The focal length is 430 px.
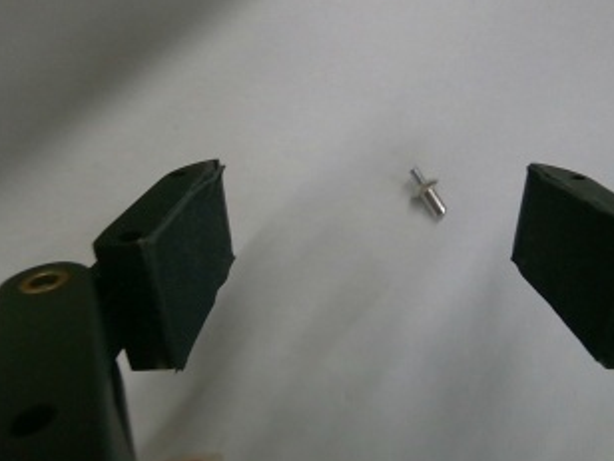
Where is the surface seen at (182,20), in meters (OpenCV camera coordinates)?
(-0.042, -0.072, 0.154)

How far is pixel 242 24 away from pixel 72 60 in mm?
56

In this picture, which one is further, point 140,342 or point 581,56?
point 581,56

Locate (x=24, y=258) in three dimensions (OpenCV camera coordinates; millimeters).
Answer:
(-79, 8, 130)

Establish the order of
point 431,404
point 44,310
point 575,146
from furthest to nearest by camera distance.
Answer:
point 575,146 → point 431,404 → point 44,310

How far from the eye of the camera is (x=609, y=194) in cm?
8.5

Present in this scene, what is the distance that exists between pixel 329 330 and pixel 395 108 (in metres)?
0.078

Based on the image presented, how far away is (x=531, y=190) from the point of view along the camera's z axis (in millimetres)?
102

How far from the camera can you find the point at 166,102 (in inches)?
5.72

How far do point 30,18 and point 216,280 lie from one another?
0.380 feet

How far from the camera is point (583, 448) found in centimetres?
12.3

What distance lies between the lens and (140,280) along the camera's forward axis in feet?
0.261

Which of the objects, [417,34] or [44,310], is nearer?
[44,310]

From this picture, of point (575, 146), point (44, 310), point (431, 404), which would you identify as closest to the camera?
point (44, 310)

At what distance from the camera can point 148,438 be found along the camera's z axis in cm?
11.9

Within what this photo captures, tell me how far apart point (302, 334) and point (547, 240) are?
0.234 ft

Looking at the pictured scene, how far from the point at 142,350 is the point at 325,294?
59 mm

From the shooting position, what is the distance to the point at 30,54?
14.7 centimetres

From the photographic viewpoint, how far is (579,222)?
85 mm

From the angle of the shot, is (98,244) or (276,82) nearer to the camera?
(98,244)

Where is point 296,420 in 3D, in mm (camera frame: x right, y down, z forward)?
(-3, 53, 122)

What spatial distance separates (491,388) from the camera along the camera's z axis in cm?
12.6
